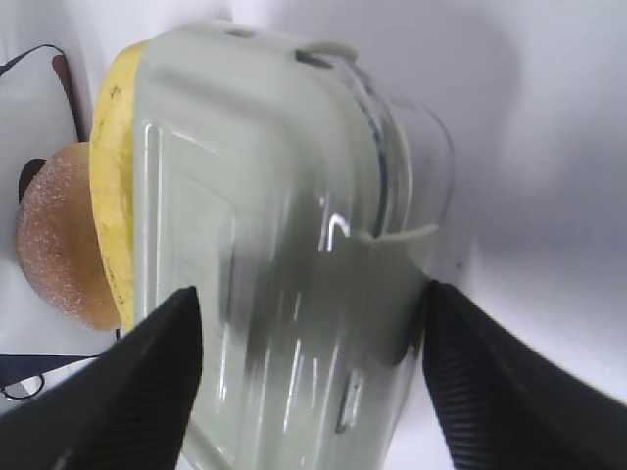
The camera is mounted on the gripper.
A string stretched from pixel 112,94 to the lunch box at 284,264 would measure 16 centimeters.
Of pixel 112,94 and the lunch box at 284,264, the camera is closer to the lunch box at 284,264.
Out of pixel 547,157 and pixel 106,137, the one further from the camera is pixel 106,137.
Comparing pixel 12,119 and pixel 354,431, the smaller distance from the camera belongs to pixel 354,431.
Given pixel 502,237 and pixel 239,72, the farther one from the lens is pixel 502,237.
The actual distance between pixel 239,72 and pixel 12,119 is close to 26 centimeters.
